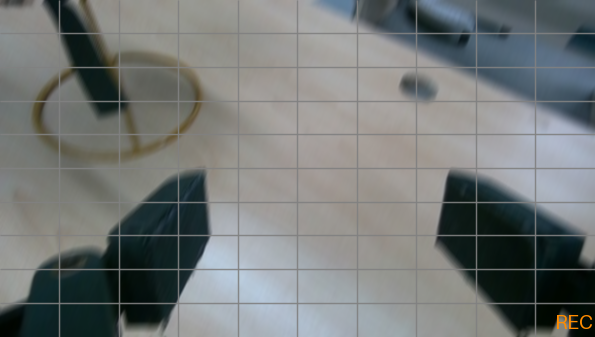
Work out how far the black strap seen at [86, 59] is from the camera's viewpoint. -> 154 millimeters
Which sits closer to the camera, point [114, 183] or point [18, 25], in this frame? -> point [114, 183]
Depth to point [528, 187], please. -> 315 millimeters
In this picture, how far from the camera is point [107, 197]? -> 253 millimeters
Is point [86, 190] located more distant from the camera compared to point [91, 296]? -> yes
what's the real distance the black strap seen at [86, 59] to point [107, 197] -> 137 millimeters
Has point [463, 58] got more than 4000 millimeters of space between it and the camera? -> no
